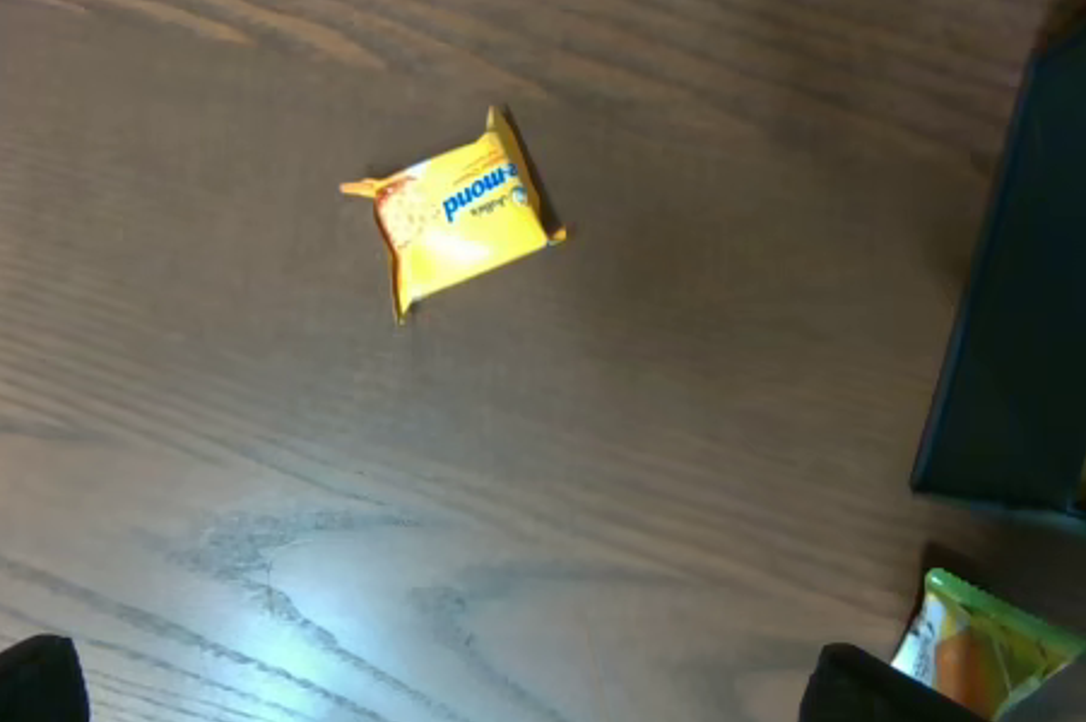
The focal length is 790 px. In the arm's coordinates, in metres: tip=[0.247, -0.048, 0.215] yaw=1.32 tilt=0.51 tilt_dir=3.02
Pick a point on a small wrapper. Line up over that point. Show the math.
Small wrapper: at (978, 648)
Spot straight below the gripper: (472, 516)
Offset right in the picture ≈ 0.182 m
Offset up in the picture ≈ -0.041 m
Picture right, in the arm's axes = (cos(yaw), sin(yaw)) = (cos(1.32), sin(1.32)) = (0.248, 0.969)
Picture up, in the arm's axes = (-sin(yaw), cos(yaw)) = (-0.969, 0.248)
Move = offset right × picture right + offset up × picture up = 0.182 × (0.248, 0.969) + (-0.041) × (-0.969, 0.248) = (0.085, 0.166) m
Goal = tip + move = (0.247, -0.048) + (0.085, 0.166) = (0.332, 0.118) m
Length of the move = √(0.085² + 0.166²) = 0.186 m
Lined up already (within 0.02 m)? 0.186 ≥ 0.02, so no
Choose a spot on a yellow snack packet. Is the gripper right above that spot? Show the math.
Yellow snack packet: at (461, 208)
Spot straight below the gripper: (472, 516)
Offset right in the picture ≈ -0.005 m
Offset up in the picture ≈ 0.120 m
Picture right, in the arm's axes = (cos(yaw), sin(yaw)) = (cos(1.32), sin(1.32)) = (0.248, 0.969)
Picture up, in the arm's axes = (-sin(yaw), cos(yaw)) = (-0.969, 0.248)
Move = offset right × picture right + offset up × picture up = -0.005 × (0.248, 0.969) + 0.120 × (-0.969, 0.248) = (-0.118, 0.025) m
Goal = tip + move = (0.247, -0.048) + (-0.118, 0.025) = (0.129, -0.023) m
Length of the move = √((-0.118)² + 0.025²) = 0.121 m
Lined up (within 0.02 m)? 0.121 ≥ 0.02, so no
